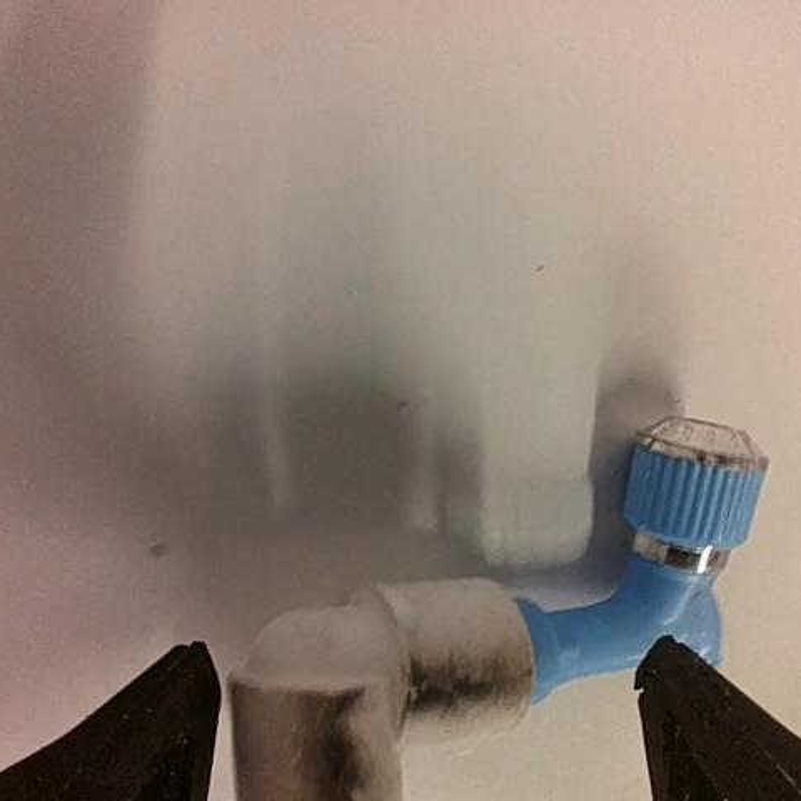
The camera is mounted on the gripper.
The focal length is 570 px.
Q1. how much distance between gripper fingers and the white fitting at [426, 659]
In inches, please. Just the number.
A1. 0.2

